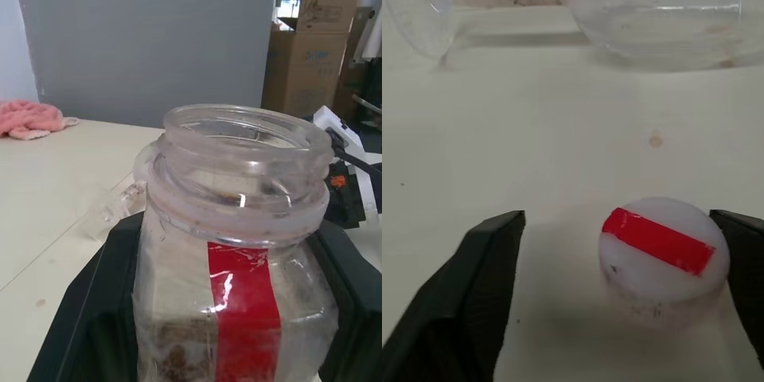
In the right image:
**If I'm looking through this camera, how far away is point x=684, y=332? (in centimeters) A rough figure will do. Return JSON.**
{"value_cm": 9}

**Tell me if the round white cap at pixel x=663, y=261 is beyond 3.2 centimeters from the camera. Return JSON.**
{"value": true}

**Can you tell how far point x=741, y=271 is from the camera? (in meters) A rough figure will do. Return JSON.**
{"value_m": 0.08}

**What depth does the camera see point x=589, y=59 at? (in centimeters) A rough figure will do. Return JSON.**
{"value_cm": 19}

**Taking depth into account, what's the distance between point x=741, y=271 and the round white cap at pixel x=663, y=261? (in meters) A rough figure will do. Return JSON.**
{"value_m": 0.02}

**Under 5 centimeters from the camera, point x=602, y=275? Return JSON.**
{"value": false}

